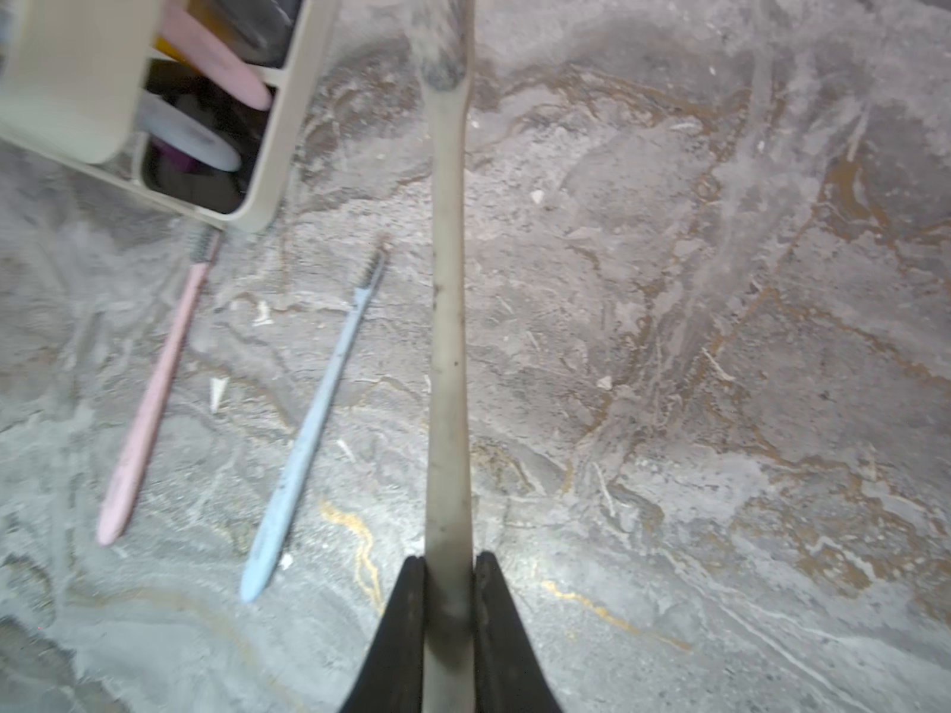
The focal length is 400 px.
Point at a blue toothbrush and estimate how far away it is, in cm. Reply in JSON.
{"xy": [312, 426], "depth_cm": 20.9}
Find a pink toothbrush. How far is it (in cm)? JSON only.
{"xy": [153, 395], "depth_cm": 23.3}
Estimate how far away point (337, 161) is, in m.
0.22
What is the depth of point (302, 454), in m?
0.21
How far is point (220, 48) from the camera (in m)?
0.18
